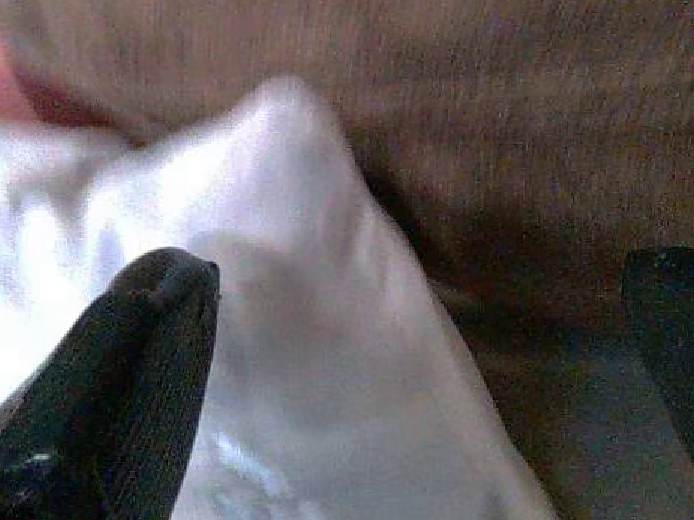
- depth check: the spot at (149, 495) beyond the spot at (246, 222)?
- No
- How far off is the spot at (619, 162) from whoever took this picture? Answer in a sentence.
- The spot at (619, 162) has a depth from the camera of 12.6 centimetres.
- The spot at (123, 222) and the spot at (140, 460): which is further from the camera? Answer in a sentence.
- In terms of distance to the camera, between the spot at (123, 222) and the spot at (140, 460) the larger belongs to the spot at (123, 222).
